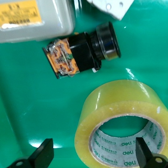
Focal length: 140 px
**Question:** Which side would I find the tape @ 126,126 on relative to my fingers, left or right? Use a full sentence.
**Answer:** To grasp the tape @ 126,126, the jaws have to slide right.

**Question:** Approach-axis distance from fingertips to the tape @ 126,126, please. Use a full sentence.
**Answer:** The forward distance from the fingertips along the approach axis to the tape @ 126,126 is 1.3 in.

